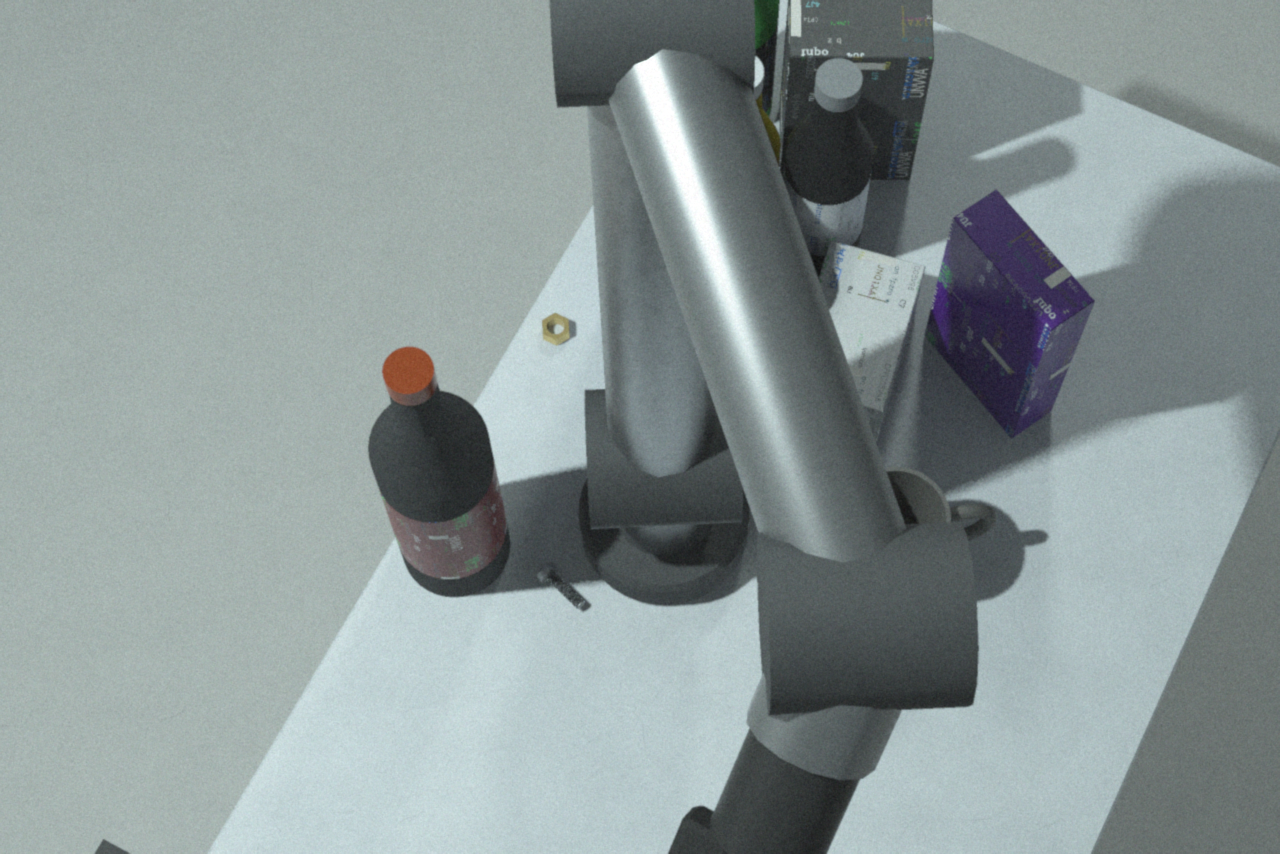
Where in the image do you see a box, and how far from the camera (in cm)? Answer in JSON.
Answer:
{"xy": [882, 60], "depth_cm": 150.6}

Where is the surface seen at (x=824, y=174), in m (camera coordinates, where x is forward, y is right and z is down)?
(1.492, 0.124, -0.170)

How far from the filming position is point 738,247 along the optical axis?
41.55 inches

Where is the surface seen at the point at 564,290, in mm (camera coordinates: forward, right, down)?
(1629, -55, -100)

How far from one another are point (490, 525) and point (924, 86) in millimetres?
429

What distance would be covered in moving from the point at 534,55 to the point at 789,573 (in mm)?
1727

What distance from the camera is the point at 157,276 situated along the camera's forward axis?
2.568 m

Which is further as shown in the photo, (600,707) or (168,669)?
(168,669)

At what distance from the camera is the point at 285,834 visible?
1.477 metres

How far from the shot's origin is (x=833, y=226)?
1.551 metres

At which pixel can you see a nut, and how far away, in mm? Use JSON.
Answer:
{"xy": [552, 321], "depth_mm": 1613}

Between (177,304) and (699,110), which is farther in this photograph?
(177,304)

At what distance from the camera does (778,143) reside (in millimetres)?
1510

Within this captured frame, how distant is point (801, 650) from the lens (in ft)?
3.385

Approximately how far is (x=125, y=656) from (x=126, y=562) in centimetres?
10.7

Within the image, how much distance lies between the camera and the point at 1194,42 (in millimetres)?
2668

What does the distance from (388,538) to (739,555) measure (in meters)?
0.975

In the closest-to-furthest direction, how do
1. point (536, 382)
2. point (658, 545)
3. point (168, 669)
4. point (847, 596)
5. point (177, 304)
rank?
point (847, 596) < point (658, 545) < point (536, 382) < point (168, 669) < point (177, 304)

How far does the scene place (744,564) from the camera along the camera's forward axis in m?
1.545
